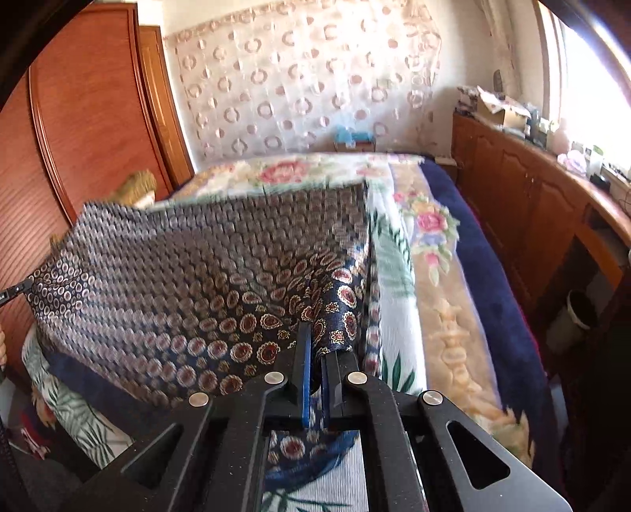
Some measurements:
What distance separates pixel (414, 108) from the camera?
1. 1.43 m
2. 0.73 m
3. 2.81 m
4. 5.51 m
1
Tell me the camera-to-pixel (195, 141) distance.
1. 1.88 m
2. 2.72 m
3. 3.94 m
1
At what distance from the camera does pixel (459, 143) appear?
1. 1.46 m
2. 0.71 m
1
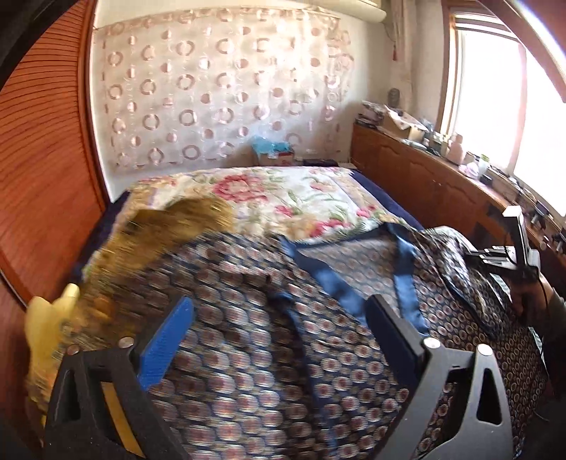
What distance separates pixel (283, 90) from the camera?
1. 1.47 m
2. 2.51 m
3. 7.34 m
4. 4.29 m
1
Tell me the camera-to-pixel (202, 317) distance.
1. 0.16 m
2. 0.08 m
1
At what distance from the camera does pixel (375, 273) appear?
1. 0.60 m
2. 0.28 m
2
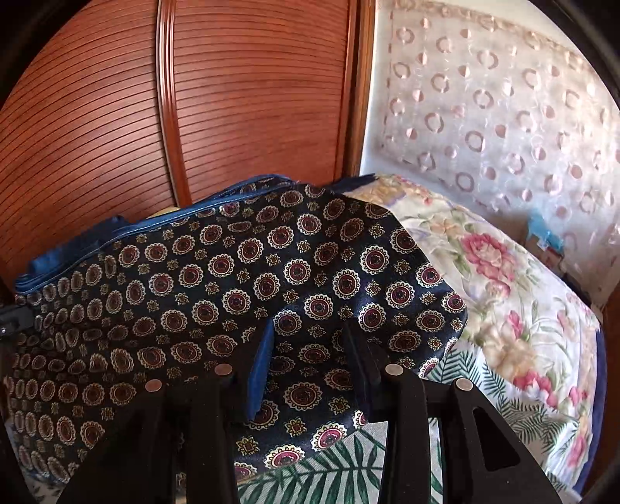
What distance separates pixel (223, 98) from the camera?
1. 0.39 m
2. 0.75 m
1
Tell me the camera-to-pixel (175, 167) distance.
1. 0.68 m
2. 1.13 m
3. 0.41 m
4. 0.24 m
3
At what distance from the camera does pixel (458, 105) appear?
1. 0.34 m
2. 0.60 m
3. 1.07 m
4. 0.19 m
3
